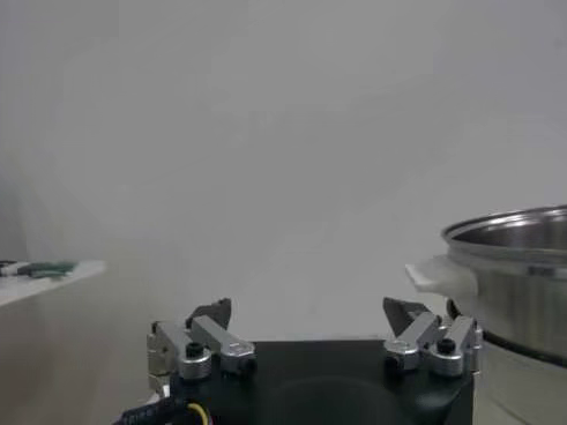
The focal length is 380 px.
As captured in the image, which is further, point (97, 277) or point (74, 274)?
point (97, 277)

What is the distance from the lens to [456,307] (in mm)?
328

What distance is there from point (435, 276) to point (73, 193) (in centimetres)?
68.7

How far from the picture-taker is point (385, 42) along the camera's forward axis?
2.129 feet

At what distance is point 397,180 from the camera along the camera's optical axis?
659mm

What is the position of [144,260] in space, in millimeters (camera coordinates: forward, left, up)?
(725, 264, -91)

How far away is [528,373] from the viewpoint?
24.6cm

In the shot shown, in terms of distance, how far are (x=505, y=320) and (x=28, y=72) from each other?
0.868m

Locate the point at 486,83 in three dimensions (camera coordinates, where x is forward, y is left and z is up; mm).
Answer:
(631, -342, 216)

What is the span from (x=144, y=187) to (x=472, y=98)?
1.980 ft

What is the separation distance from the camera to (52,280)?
0.499m

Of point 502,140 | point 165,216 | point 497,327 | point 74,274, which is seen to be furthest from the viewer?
point 165,216

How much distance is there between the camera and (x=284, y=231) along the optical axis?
2.264 feet

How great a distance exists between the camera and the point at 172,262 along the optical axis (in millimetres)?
719

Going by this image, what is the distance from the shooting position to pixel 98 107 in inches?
28.21

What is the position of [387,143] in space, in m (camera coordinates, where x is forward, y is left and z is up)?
(0.657, -0.181, 0.119)

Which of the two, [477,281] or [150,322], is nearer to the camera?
[477,281]

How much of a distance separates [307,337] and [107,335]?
1.290 feet

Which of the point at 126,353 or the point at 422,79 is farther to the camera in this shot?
the point at 126,353

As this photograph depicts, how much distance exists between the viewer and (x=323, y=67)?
2.175ft

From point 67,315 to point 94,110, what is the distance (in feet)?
1.328

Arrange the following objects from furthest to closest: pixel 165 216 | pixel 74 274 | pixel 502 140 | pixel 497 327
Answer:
pixel 165 216
pixel 502 140
pixel 74 274
pixel 497 327

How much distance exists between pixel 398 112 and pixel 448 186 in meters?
0.153
